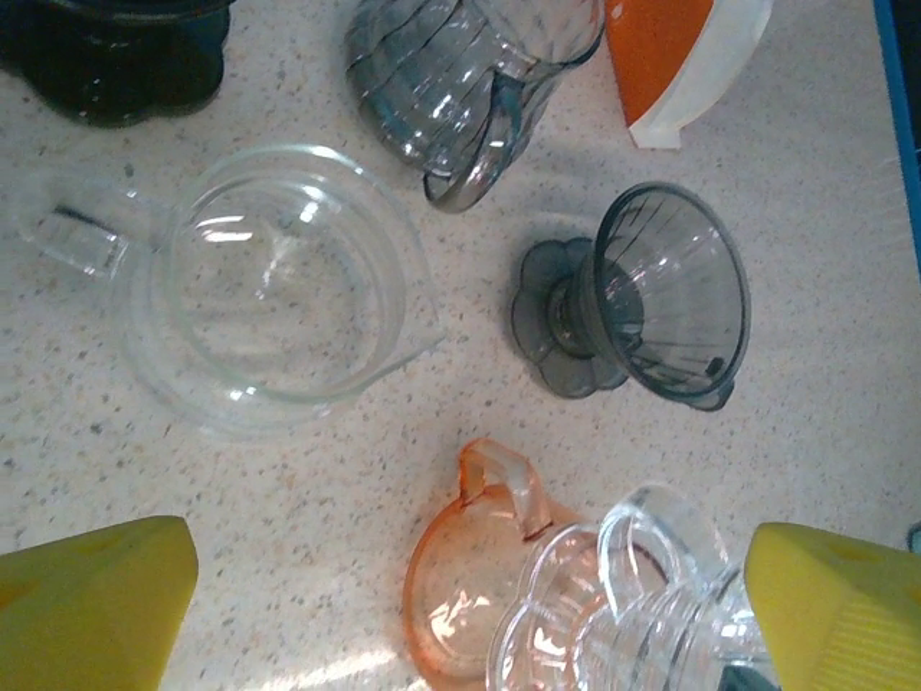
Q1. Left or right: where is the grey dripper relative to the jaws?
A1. Right

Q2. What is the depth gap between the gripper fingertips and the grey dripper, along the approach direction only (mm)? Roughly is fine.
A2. ~223 millimeters

